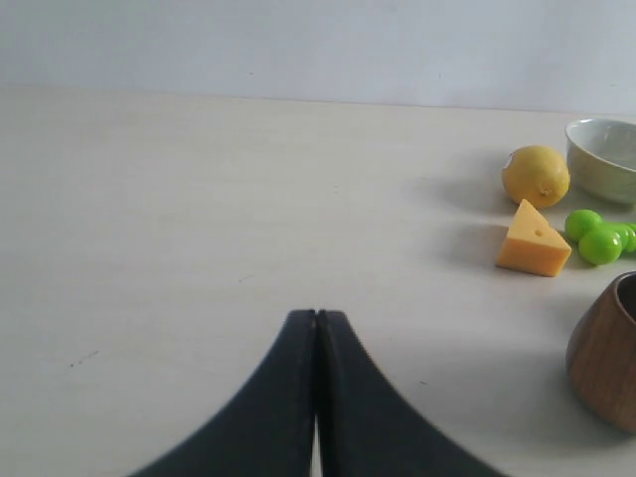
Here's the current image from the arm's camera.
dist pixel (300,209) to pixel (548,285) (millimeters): 220
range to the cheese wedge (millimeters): 386
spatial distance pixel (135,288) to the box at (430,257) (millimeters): not in the image
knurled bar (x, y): not in view
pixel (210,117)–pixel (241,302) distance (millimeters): 330
